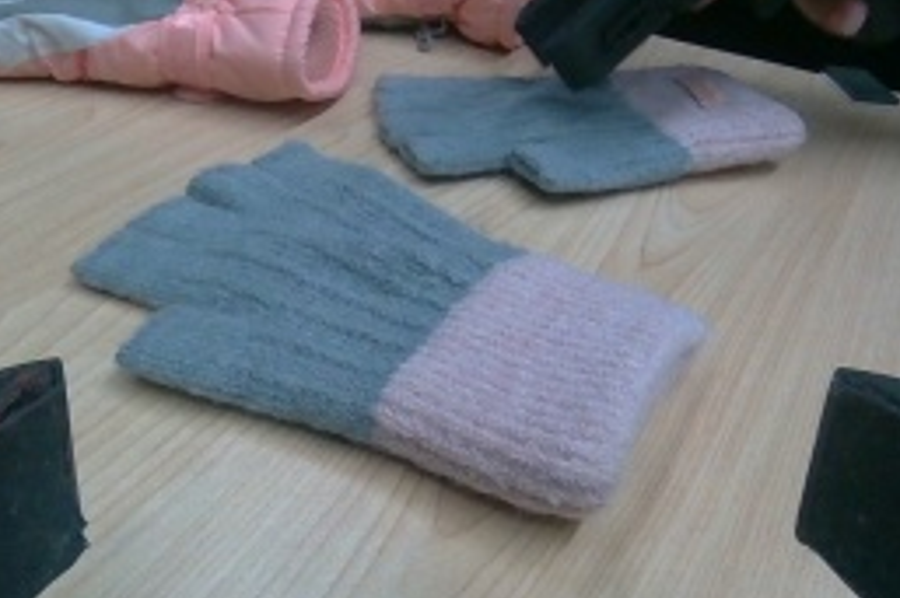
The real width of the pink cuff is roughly 0.05 meters.
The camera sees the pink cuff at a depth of 0.16 meters.
